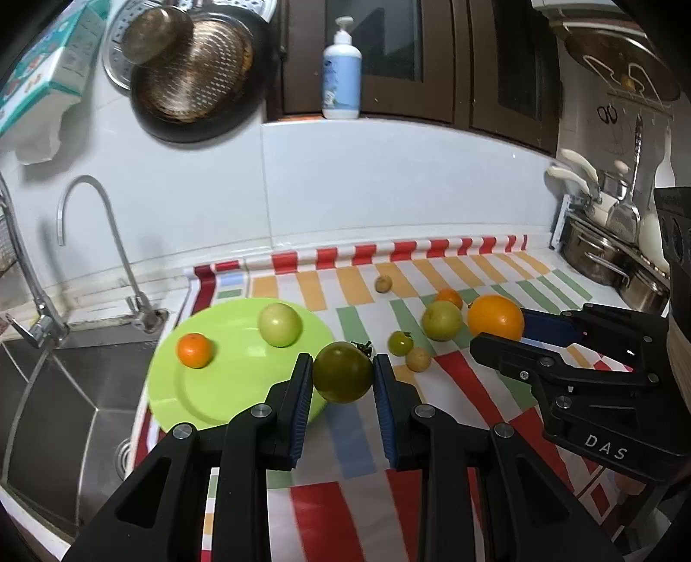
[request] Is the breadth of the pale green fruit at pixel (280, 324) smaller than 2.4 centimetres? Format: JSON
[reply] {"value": false}
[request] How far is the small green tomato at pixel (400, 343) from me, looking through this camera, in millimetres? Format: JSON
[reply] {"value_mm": 283}
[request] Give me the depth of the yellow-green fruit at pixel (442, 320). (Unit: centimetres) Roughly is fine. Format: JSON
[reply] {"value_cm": 29}
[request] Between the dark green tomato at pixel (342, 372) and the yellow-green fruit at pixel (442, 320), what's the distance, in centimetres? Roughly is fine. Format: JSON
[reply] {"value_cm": 21}
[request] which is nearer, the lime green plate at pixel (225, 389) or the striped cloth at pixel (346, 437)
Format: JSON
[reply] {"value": "striped cloth"}
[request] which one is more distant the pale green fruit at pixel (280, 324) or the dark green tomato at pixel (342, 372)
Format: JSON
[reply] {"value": "pale green fruit"}
